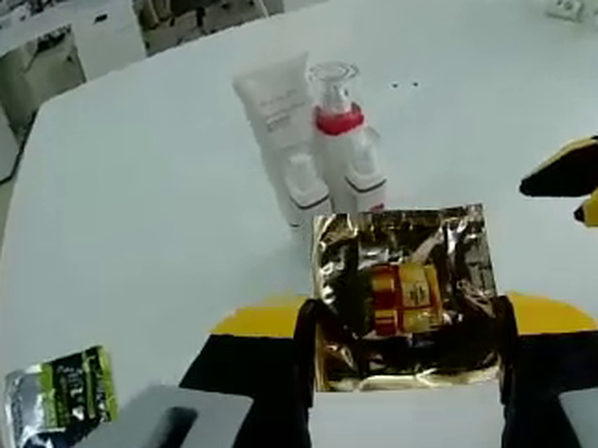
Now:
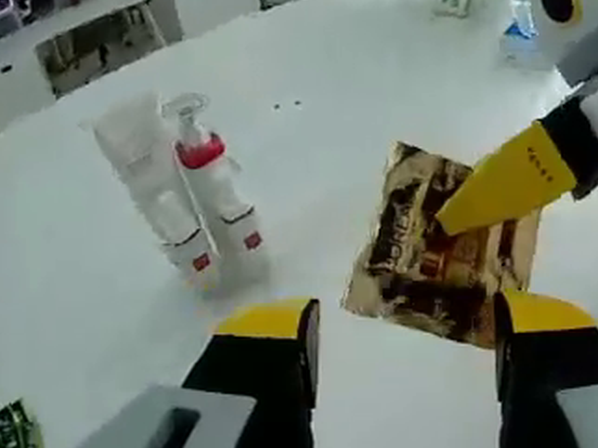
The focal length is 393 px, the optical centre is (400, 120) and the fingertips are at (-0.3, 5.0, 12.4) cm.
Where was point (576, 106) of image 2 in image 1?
out of view
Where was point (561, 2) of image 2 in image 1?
out of view
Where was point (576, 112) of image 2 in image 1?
out of view
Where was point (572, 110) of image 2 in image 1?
out of view
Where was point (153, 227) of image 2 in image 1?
[275, 187]
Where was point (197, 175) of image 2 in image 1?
[336, 141]
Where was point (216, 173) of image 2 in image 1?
[359, 142]
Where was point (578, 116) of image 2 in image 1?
out of view
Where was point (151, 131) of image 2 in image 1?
[296, 92]
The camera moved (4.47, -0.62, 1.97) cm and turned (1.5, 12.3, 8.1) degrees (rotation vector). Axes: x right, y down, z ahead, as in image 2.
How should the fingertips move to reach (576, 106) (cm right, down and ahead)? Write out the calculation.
Same point in image 1: out of view, so can't triangulate
Depth ~ 13.0 cm
Right of the camera ~ 6.3 cm
Down from the camera ~ -0.5 cm
Offset = (right, down, depth) - fingertips = (6.3, -0.5, 13.0) - (-0.3, 5.0, 12.4) = (6.6, -5.5, 0.6) cm
If I closed now, would that point be between the fingertips? no
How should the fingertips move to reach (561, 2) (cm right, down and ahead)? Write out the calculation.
Same point in image 1: out of view, so can't triangulate
Depth ~ 18.6 cm
Right of the camera ~ 8.4 cm
Down from the camera ~ -6.1 cm
Offset = (right, down, depth) - fingertips = (8.4, -6.1, 18.6) - (-0.3, 5.0, 12.4) = (8.7, -11.1, 6.2) cm
If I closed now, would that point be between the fingertips? no
